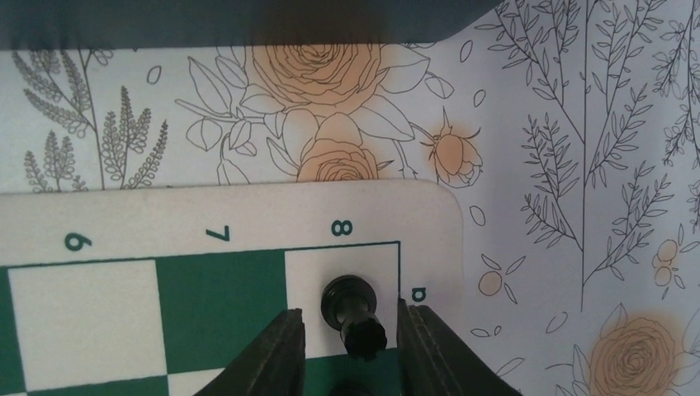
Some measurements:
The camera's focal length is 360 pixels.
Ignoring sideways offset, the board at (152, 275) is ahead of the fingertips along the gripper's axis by 10 mm.
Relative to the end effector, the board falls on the left.
